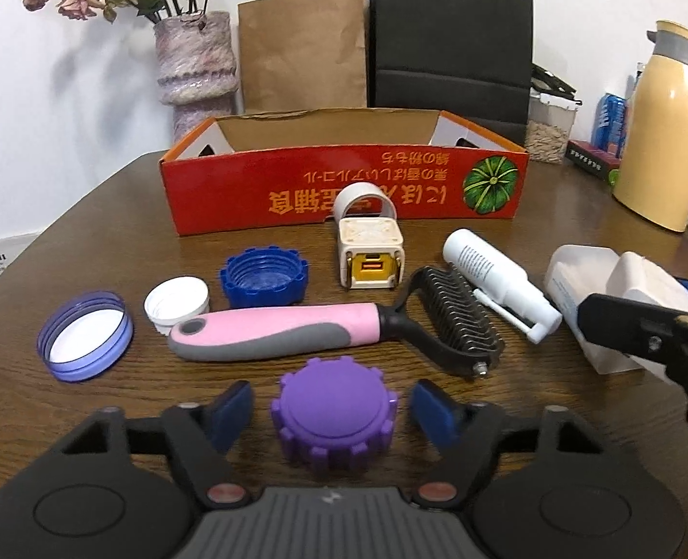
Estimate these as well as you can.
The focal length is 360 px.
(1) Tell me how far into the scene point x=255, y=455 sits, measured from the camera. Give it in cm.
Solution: 13.9 centimetres or so.
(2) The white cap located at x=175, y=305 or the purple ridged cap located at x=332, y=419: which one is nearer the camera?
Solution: The nearer one is the purple ridged cap.
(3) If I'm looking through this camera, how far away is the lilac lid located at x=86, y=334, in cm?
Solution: Depth: 18.3 centimetres.
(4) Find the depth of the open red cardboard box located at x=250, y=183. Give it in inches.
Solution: 11.0 inches from the camera.
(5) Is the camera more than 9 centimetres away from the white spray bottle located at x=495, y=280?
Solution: yep
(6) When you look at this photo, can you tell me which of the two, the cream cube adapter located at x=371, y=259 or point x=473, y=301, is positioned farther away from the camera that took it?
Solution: The farther one is the cream cube adapter located at x=371, y=259.
